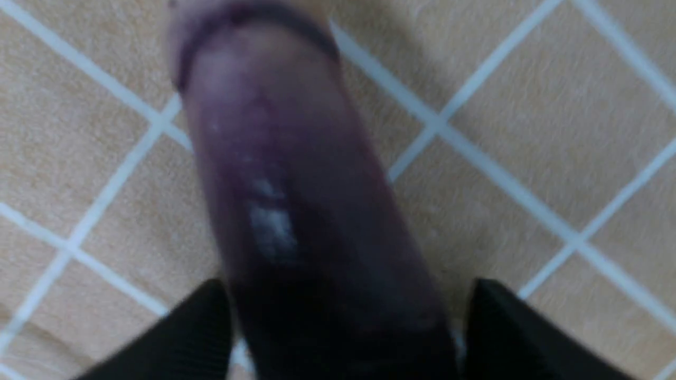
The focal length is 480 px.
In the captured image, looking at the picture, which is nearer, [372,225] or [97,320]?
[372,225]

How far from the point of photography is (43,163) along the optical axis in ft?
0.353

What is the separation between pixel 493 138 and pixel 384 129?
0.026 metres

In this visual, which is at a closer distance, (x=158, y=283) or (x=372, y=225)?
(x=372, y=225)

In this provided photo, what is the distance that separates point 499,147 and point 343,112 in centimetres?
4.1

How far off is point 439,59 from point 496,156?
27mm

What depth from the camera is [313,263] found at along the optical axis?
0.092 metres

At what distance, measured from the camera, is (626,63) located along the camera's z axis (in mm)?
109

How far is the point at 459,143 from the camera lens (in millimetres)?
112

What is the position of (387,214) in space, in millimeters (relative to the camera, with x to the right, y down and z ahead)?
(10, 4, 101)

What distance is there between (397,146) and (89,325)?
0.289 feet

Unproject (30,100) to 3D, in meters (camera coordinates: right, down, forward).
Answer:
(-0.067, -0.021, 0.104)

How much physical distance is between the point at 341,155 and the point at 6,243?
83mm

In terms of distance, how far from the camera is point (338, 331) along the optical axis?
0.309 feet

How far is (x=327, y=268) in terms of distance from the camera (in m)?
0.092

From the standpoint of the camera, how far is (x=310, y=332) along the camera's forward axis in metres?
0.095

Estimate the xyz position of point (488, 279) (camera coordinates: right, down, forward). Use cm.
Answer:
(3.6, 2.0, 11.5)

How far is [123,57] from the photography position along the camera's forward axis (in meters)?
0.102

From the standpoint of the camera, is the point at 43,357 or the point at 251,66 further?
the point at 43,357

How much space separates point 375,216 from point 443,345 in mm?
32

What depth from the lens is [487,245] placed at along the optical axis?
0.392 ft
